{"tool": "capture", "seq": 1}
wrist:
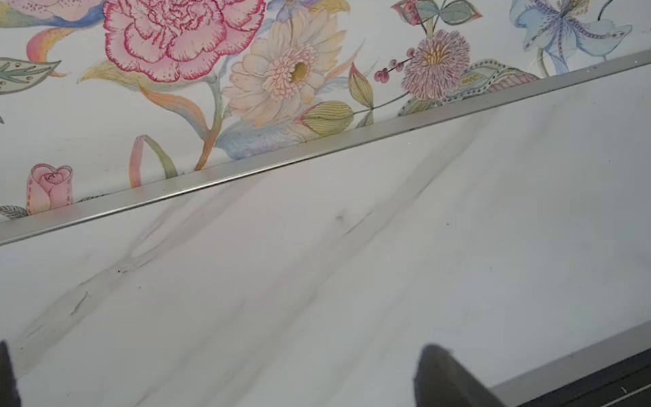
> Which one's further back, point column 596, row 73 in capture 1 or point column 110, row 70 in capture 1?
point column 596, row 73 in capture 1
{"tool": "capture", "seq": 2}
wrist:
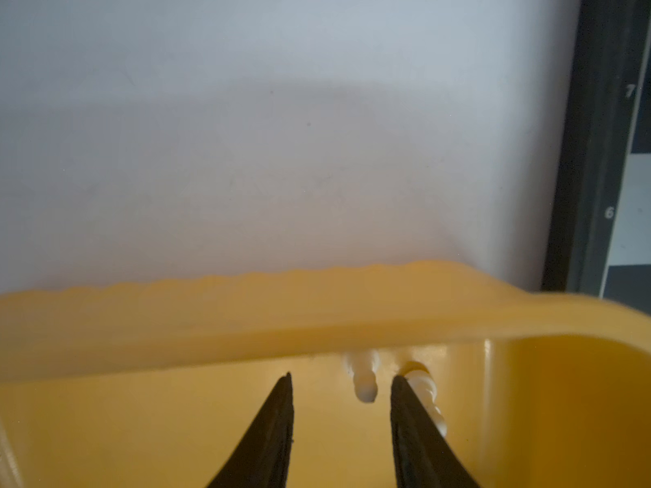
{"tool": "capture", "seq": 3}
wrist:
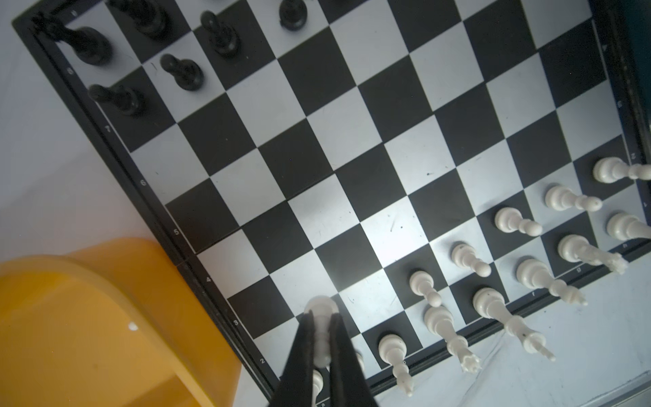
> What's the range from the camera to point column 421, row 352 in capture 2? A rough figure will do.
about 12 centimetres
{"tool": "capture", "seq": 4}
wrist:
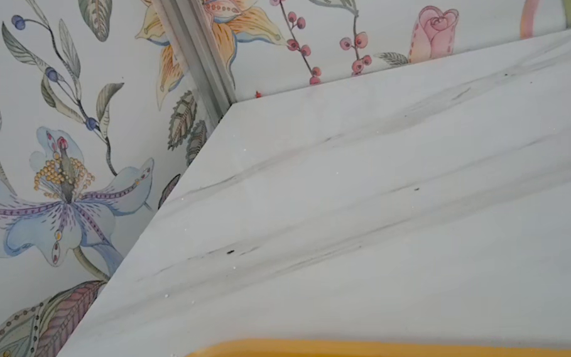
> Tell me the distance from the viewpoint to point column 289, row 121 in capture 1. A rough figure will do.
about 51 centimetres
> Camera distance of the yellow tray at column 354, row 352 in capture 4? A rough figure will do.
about 15 centimetres
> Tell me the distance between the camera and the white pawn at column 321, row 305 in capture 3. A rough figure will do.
about 10 centimetres
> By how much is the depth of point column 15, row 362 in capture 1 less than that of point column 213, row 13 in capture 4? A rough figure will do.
23 centimetres
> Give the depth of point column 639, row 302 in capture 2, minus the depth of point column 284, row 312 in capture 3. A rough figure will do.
-7 centimetres
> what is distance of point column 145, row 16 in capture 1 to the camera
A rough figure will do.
about 36 centimetres
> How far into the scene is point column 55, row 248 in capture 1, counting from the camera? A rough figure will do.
about 39 centimetres
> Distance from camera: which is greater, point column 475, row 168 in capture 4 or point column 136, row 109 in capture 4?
point column 136, row 109 in capture 4
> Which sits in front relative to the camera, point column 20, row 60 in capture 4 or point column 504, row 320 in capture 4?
point column 504, row 320 in capture 4
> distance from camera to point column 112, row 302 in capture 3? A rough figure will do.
about 18 centimetres
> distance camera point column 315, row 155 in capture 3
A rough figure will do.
about 15 centimetres
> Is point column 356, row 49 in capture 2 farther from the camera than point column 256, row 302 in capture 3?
no
